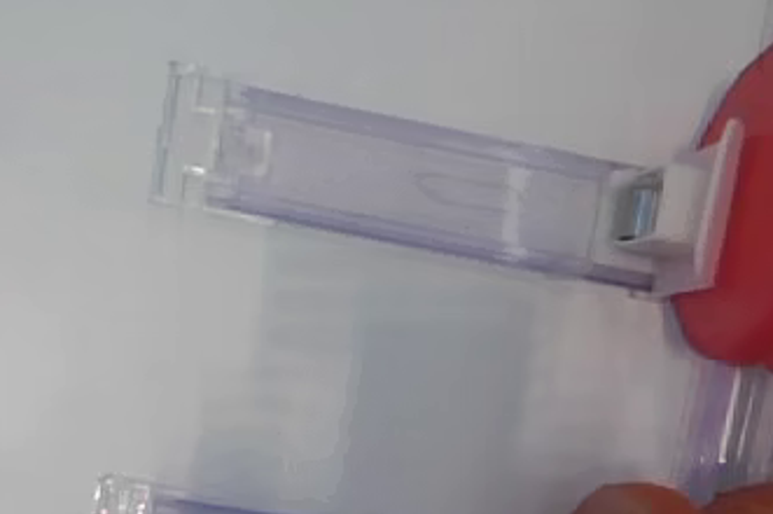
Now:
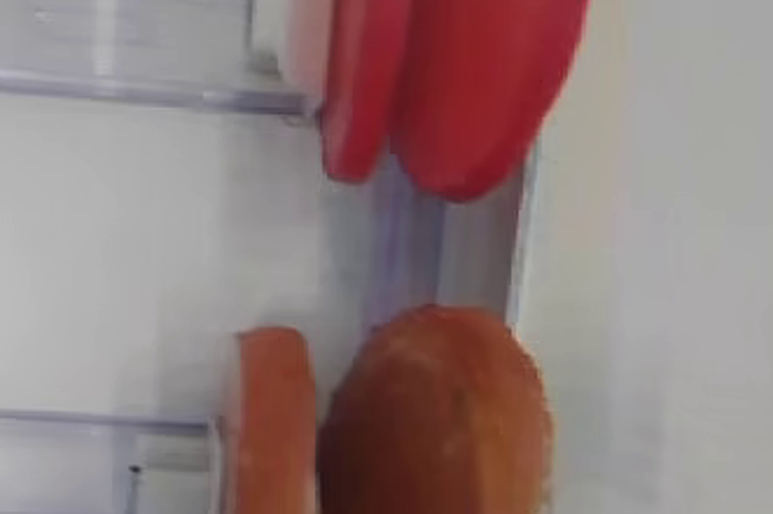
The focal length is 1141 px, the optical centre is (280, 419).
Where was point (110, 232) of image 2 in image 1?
[463, 374]
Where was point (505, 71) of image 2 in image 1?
out of view
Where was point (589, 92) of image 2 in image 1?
out of view
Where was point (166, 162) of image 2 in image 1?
[521, 317]
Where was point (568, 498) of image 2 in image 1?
out of view
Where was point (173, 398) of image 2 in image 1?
out of view
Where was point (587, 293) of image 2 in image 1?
out of view
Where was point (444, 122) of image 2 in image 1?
out of view
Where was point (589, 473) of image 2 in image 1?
out of view
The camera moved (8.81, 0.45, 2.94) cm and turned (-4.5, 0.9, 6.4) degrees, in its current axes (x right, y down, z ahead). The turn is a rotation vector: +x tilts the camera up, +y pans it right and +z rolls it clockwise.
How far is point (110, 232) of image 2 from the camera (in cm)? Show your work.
Same point in image 1: (463, 374)
Lens distortion: small
With the camera's turn undone = (463, 374) rotated by (4.5, -0.9, -6.4) degrees = (435, 265)
Shift in x = 435 − 110 = 325 px
Pixels from centre = 435 − 280 = 155 px
Depth = (focal length × move right − pixels from centre × move ahead) / shift = (1141 × 8.81 − 155 × 2.94) / 325 = (10052.21 − 455.7) / 325 = 9596.51 / 325 = 29.5 cm
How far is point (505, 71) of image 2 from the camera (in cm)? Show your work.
Same point in image 1: out of view, so can't triangulate
Depth ≈ 22.6 cm
